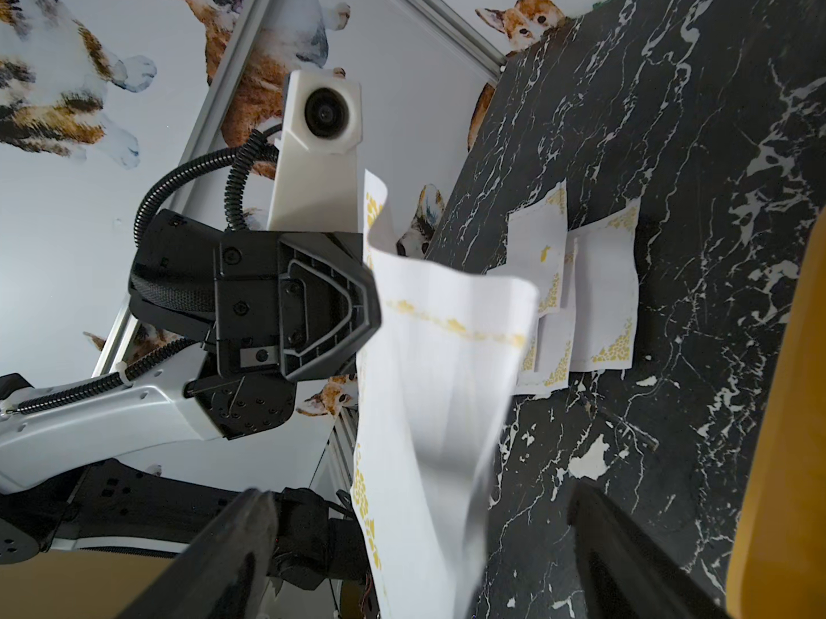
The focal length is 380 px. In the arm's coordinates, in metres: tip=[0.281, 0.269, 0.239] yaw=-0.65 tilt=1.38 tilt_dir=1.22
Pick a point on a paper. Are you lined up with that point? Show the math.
Paper: at (607, 284)
Going straight down, the gripper lands at: (738, 578)
Gap right in the picture ~ -0.025 m
Gap up in the picture ~ 0.206 m
Picture right, in the arm's axes = (cos(yaw), sin(yaw)) = (cos(-0.65), sin(-0.65)) = (0.796, -0.605)
Picture up, in the arm's axes = (-sin(yaw), cos(yaw)) = (0.605, 0.796)
Move = gap right * picture right + gap up * picture up = -0.025 * (0.796, -0.605) + 0.206 * (0.605, 0.796) = (0.105, 0.179) m
Target = tip + move = (0.281, 0.269) + (0.105, 0.179) = (0.386, 0.448) m
Length of the move = sqrt(0.105**2 + 0.179**2) = 0.208 m
Lined up (within 0.02 m)? 0.208 >= 0.02, so no
